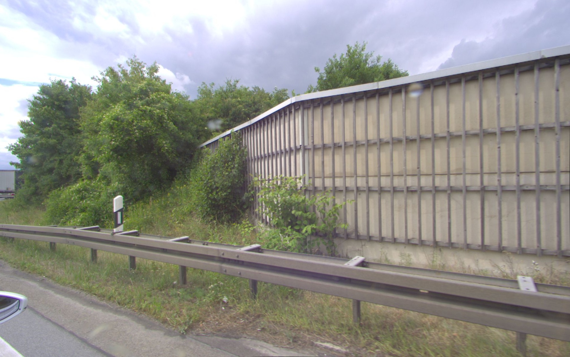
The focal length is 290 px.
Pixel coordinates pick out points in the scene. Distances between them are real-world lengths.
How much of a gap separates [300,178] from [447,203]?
8.29 feet

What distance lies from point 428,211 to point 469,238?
25.2 inches

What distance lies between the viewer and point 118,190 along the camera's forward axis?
11.9 metres

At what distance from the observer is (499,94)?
12.8 feet

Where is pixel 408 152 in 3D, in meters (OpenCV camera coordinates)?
(1.95, -0.48, 4.61)

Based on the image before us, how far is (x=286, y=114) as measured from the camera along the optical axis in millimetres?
6020

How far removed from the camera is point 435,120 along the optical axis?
171 inches

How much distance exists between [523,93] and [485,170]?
1052 mm

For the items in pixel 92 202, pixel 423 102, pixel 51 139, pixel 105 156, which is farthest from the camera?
pixel 51 139

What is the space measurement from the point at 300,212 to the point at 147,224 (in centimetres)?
667

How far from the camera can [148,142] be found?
11.4 meters

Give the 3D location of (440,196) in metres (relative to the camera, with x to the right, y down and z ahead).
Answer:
(2.33, 0.18, 4.40)

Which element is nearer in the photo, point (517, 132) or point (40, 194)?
point (517, 132)

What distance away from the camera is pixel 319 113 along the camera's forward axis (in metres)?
5.39

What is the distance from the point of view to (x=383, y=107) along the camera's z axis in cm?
480

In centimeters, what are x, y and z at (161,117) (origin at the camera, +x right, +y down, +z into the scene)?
(-486, -250, 1146)

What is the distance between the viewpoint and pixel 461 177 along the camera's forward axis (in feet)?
13.9

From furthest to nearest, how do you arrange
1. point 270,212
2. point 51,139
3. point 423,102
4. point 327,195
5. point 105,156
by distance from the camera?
point 51,139
point 105,156
point 270,212
point 327,195
point 423,102

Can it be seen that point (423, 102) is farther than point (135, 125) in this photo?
No

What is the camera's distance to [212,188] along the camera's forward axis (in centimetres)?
781

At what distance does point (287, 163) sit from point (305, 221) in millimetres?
1521

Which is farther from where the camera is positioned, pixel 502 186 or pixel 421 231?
pixel 421 231

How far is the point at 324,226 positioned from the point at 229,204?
10.8ft
